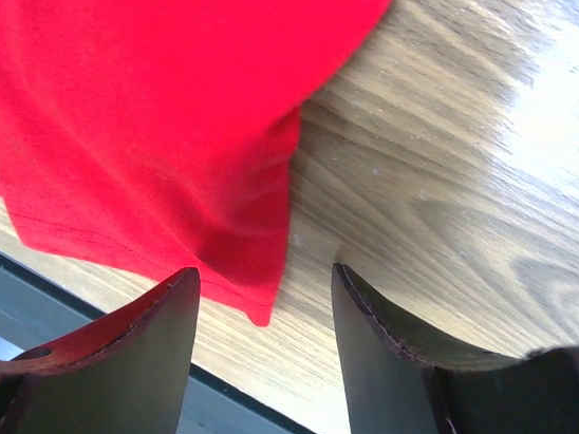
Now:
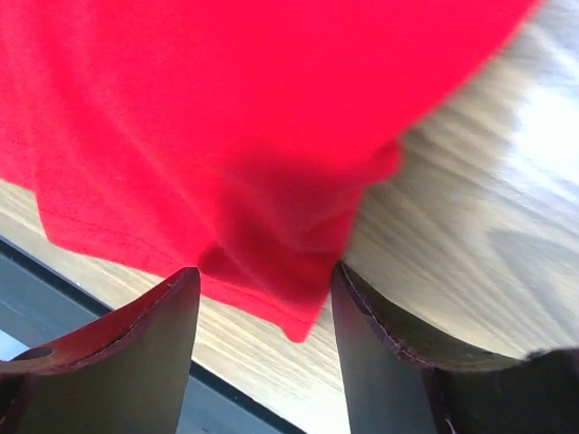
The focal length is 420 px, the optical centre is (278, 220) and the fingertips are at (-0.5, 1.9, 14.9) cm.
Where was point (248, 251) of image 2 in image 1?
[197, 239]
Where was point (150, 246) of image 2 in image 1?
[115, 242]
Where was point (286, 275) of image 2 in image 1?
[239, 260]
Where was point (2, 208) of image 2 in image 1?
out of view
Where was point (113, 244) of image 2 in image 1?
[81, 242]
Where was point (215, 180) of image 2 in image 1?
[151, 171]
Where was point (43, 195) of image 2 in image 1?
[10, 199]
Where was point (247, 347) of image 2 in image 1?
[223, 337]
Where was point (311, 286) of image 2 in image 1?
[264, 270]
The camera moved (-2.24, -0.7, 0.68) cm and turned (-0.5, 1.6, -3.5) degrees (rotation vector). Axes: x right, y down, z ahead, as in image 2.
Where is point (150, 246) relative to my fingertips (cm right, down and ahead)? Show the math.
In image 1: (115, 242)
Lens distortion: small
With the camera's turn undone = (115, 242) rotated by (0.5, -1.6, 3.5) degrees = (100, 228)
Disparity in x = 100 - 150 = -50 px
Pixels from centre = 100 - 278 = -178 px
Depth = (focal length * move right - pixels from centre * move ahead) / disparity = (420 * (-2.24) - (-178) * 0.68) / (-50) = (-940.8 - (-121.04)) / (-50) = -819.76 / (-50) = 16.4 cm
Right of the camera = (x - centre x) * depth / focal length = (150 - 278) * 16.4 / 420 = -5.0 cm
Down from the camera = (y - centre y) * depth / focal length = (246 - 220) * 16.4 / 420 = 1.0 cm
Offset = (right, down, depth) - fingertips = (-5.0, 1.0, 16.4) - (-0.5, 1.9, 14.9) = (-4.5, -0.9, 1.5) cm
If I closed now, would that point be between the fingertips? no
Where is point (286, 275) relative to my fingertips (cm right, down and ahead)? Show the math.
In image 1: (239, 260)
Lens distortion: small
With the camera's turn undone = (239, 260) rotated by (0.5, -1.6, 3.5) degrees = (225, 254)
Disparity in x = 225 - 286 = -61 px
Pixels from centre = 225 - 278 = -53 px
Depth = (focal length * move right - pixels from centre * move ahead) / disparity = (420 * (-2.24) - (-53) * 0.68) / (-61) = (-940.8 - (-36.04)) / (-61) = -904.76 / (-61) = 14.8 cm
Right of the camera = (x - centre x) * depth / focal length = (286 - 278) * 14.8 / 420 = 0.3 cm
Down from the camera = (y - centre y) * depth / focal length = (275 - 220) * 14.8 / 420 = 1.9 cm
Offset = (right, down, depth) - fingertips = (0.3, 1.9, 14.8) - (-0.5, 1.9, 14.9) = (0.8, 0.0, -0.1) cm
If I closed now, would that point be between the fingertips? yes
